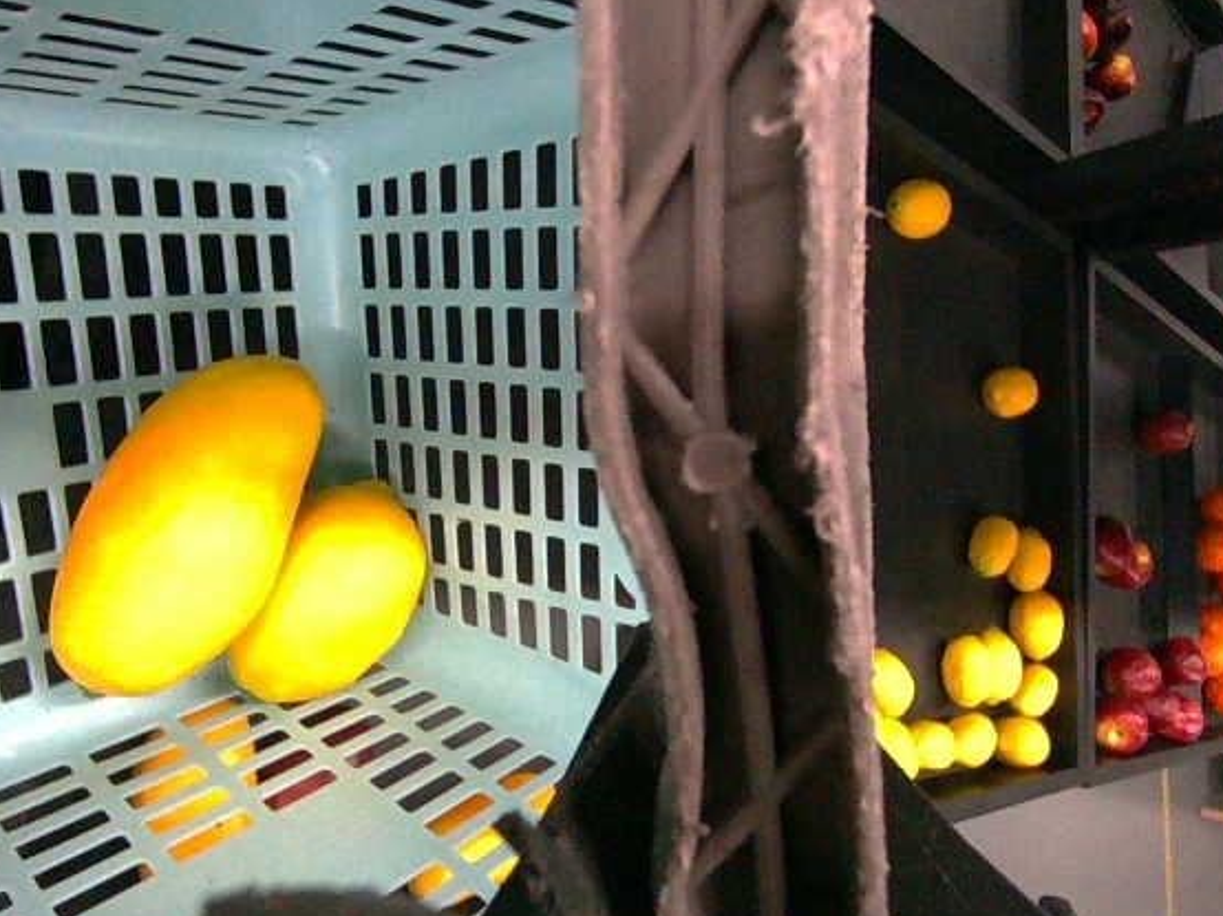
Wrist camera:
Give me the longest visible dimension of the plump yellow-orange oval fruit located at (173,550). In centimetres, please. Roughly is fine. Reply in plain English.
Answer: Around 10 cm long.
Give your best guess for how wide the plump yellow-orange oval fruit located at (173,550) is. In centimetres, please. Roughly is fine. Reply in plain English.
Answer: I'd say 5 cm.
